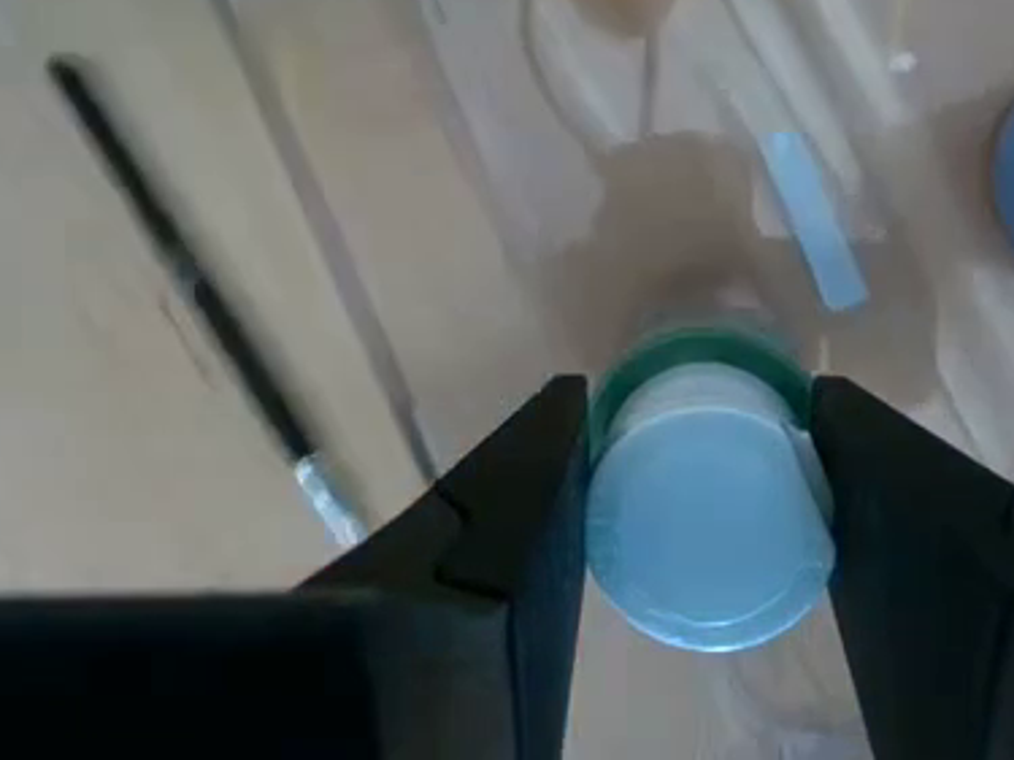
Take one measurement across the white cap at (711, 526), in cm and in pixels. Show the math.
Actual size: about 3.0 cm
Opposite edges: (711, 363), (711, 650)
Apparent size = 650 - 363 = 287 px
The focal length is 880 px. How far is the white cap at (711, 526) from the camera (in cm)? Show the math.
Distance from the camera = focal length * actual size / apparent size = 880 * 3.0 / 287 = 9.2 cm
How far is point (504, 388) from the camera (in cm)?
19.8
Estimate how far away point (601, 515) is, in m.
0.09
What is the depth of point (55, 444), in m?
0.20
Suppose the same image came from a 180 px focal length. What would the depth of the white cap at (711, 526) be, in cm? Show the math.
Distance from the camera = focal length * actual size / apparent size = 180 * 3.0 / 287 = 1.9 cm
